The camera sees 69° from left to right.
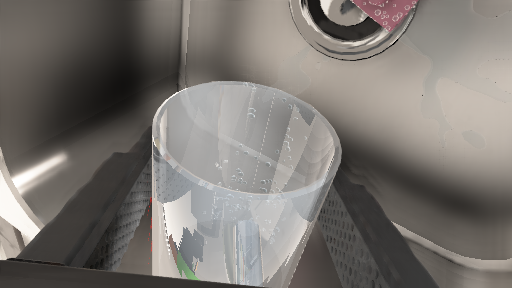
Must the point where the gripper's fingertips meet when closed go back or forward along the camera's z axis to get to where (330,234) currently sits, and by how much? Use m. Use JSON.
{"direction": "back", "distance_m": 0.051}

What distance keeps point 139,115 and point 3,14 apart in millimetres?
145

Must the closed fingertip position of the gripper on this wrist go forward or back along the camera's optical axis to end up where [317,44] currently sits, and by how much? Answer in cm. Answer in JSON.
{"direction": "forward", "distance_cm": 7.1}

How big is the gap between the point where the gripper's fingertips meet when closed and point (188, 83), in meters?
0.18

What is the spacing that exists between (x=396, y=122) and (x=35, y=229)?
281 mm

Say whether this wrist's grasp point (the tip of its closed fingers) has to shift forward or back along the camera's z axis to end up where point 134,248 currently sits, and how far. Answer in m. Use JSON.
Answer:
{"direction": "forward", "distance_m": 0.064}

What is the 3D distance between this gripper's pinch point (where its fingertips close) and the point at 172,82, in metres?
0.18

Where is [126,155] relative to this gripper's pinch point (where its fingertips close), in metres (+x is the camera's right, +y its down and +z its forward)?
(-0.045, -0.002, -0.054)

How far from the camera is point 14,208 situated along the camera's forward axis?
27.6 cm

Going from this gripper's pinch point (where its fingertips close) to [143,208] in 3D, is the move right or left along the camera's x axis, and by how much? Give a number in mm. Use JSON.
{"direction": "left", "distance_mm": 39}

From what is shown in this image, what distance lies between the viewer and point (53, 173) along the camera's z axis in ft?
0.93

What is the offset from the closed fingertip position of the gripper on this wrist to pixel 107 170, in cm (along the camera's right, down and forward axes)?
(-4.6, 0.3, -7.0)

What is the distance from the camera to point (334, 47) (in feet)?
0.90

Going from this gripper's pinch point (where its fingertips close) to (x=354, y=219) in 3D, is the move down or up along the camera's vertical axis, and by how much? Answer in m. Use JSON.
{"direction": "down", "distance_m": 0.020}

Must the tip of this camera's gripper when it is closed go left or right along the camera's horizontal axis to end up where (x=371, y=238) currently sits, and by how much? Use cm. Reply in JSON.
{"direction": "right", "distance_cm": 4.8}

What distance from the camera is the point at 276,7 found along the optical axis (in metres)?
0.28

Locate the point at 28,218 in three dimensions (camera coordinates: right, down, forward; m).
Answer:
(-0.167, 0.055, 0.271)

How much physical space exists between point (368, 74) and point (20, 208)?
273 millimetres

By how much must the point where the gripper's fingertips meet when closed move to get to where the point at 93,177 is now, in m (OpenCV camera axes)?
(-0.049, 0.005, -0.076)

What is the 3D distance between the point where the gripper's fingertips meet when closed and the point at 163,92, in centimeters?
17.9
